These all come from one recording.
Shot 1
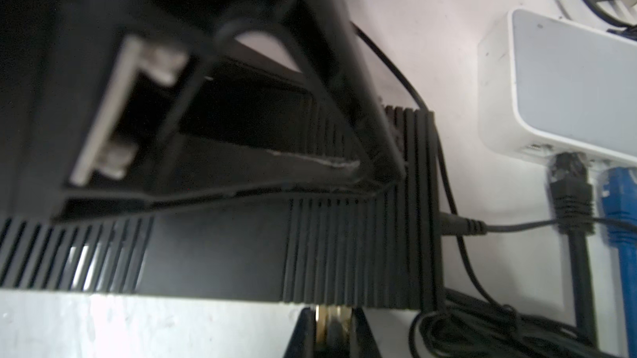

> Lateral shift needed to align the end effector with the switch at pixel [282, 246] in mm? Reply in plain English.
My estimate is 14 millimeters left.
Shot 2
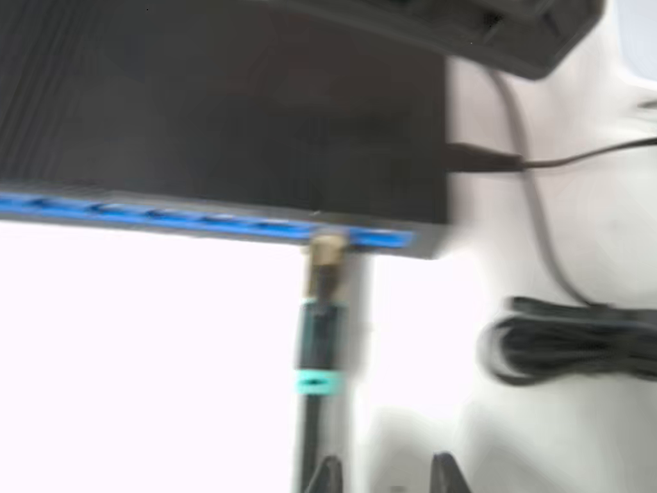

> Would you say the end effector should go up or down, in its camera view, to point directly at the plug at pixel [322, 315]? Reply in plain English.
Up, as the camera sees it.
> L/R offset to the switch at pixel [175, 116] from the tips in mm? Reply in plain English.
56 millimeters left or so.
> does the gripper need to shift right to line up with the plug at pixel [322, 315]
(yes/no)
No
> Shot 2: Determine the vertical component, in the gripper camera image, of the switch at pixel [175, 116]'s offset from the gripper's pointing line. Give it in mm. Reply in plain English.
Go 60 millimeters up.
